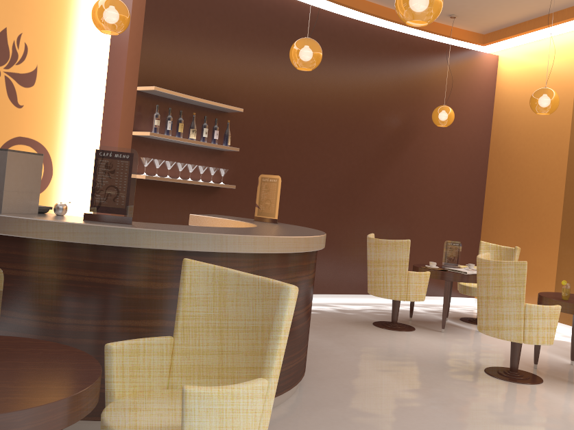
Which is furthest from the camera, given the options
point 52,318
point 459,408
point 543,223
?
point 543,223

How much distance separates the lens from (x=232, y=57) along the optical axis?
693 cm

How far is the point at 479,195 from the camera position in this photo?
9.15 metres

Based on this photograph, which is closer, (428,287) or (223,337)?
(223,337)

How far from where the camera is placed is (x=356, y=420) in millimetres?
3796

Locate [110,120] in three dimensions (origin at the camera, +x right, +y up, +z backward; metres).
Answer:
(-2.07, 1.11, -7.14)

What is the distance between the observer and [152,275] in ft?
10.5

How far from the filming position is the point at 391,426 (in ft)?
12.3

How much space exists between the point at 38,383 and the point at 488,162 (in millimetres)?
8312

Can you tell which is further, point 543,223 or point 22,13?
point 543,223

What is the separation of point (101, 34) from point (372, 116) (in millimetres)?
3687

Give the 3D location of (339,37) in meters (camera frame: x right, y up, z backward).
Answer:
(0.70, 2.34, -7.94)

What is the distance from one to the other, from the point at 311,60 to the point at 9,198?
117 inches

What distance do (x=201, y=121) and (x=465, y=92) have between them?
14.1 feet

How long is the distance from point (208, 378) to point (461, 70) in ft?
24.4

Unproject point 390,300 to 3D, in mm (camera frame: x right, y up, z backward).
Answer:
(1489, -1235, -8773)

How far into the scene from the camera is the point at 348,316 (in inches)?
285

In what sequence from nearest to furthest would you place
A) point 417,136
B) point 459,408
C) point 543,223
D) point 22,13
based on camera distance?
1. point 459,408
2. point 22,13
3. point 543,223
4. point 417,136

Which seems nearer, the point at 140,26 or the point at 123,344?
the point at 123,344

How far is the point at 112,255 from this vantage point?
10.3 ft

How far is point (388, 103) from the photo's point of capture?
331 inches

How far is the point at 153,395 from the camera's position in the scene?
2536 millimetres

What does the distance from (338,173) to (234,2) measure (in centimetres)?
258
